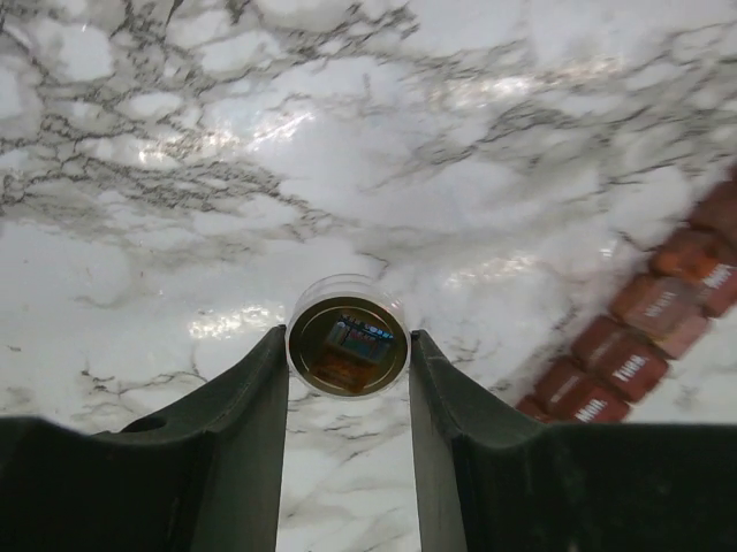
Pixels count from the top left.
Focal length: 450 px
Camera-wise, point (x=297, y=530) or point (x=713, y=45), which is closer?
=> The nearer one is point (x=713, y=45).
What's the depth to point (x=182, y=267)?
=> Depth: 21.0 cm.
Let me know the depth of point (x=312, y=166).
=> 20.2 cm or so.
